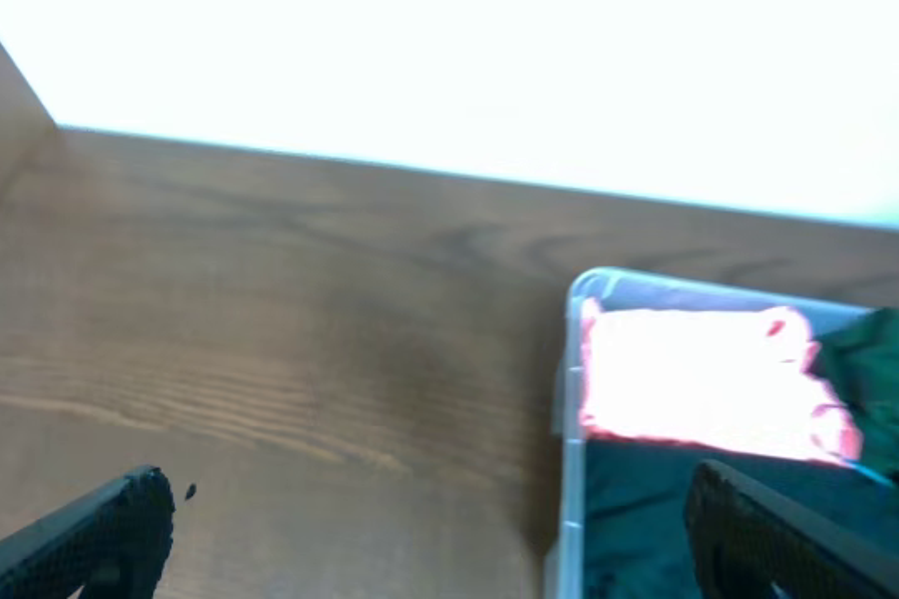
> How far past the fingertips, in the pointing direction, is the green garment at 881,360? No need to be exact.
approximately 25 cm
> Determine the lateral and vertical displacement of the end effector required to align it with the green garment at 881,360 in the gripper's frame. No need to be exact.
right by 33 cm / down by 13 cm
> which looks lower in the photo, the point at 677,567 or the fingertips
the point at 677,567
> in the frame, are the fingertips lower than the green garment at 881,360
yes
